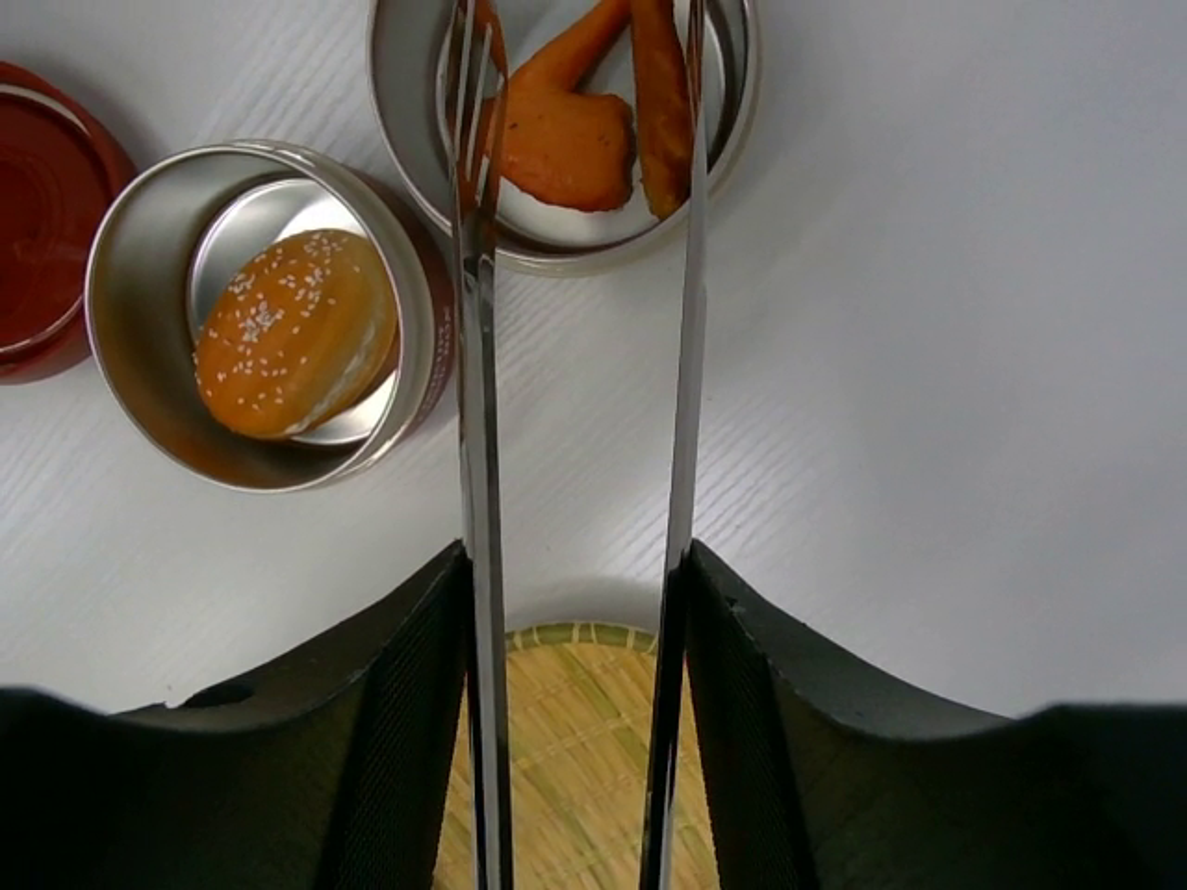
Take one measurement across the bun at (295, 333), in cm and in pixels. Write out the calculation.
Real size ≈ 5.5 cm
Endpoints: (238, 276), (358, 396)
Size in pixels = √((358 − 238)² + (396 − 276)²) = 170 px
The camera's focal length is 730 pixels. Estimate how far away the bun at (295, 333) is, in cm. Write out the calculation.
Distance from the camera = focal length × real size / size in pixels = 730 × 5.5 / 170 = 23.6 cm
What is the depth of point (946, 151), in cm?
23.9
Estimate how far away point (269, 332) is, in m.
0.225
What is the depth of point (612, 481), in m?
0.282
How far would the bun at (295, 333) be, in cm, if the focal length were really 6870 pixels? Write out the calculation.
Distance from the camera = focal length × real size / size in pixels = 6870 × 5.5 / 170 = 222.3 cm
